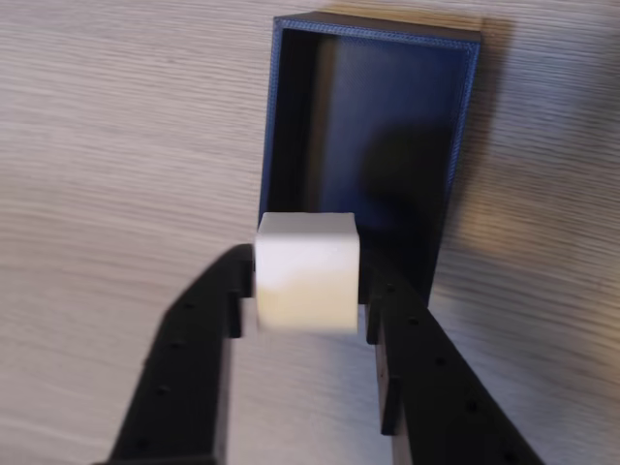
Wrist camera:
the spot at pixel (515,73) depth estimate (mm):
123
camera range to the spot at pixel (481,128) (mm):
129
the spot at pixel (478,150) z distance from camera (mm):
131
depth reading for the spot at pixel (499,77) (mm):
124
